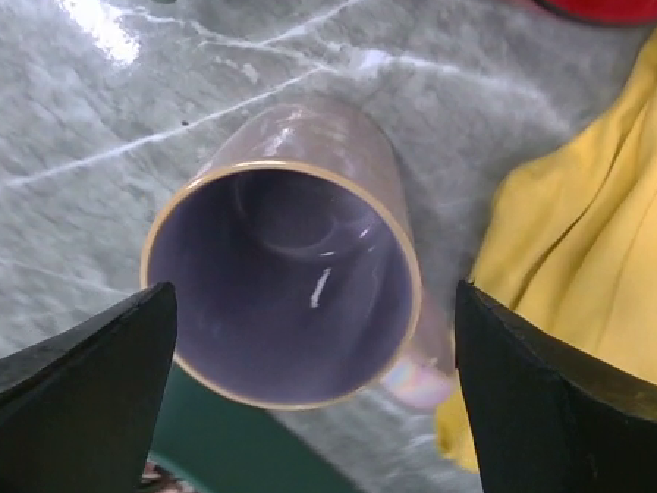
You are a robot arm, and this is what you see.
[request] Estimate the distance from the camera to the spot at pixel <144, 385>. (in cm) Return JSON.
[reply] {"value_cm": 12.5}
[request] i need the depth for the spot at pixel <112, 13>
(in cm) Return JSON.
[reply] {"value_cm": 25.7}
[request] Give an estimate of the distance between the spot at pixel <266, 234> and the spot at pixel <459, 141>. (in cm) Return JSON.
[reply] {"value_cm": 10.4}
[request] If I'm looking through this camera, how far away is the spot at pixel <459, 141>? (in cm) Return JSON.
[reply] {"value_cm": 27.0}
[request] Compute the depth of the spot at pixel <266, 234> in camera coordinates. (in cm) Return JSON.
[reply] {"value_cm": 28.8}
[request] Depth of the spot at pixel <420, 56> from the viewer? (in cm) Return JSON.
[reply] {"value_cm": 25.6}
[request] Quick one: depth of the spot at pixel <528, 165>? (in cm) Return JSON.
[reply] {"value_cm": 26.0}
